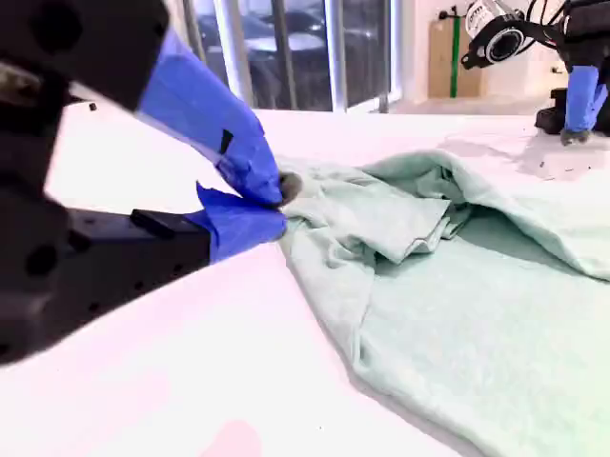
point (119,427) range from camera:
12.8 cm
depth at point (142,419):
13.0 cm
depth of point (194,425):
12.6 cm
